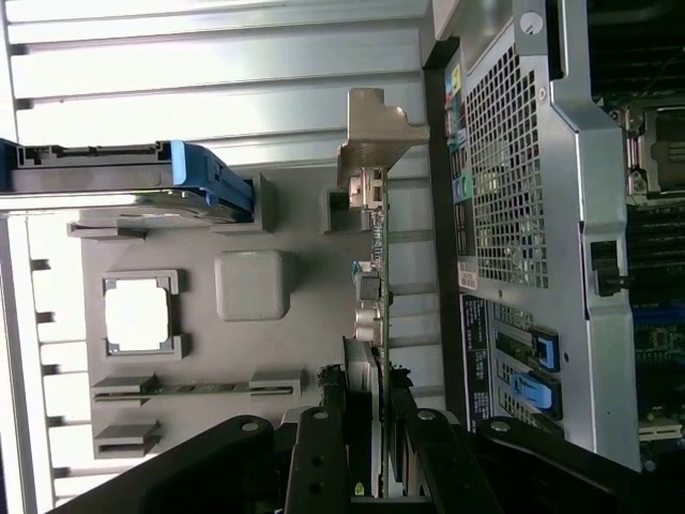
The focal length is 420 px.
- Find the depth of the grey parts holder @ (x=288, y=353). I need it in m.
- 0.314 meters
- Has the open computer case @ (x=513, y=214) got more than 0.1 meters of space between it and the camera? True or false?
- true
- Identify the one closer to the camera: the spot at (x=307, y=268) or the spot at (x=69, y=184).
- the spot at (x=69, y=184)
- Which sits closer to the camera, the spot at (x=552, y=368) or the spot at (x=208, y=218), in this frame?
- the spot at (x=552, y=368)
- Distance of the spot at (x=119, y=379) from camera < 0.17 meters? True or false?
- false
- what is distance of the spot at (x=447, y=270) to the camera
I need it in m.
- 0.301 meters
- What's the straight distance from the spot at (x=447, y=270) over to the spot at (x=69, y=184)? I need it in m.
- 0.232 meters
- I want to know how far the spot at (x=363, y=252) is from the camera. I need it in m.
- 0.313 meters
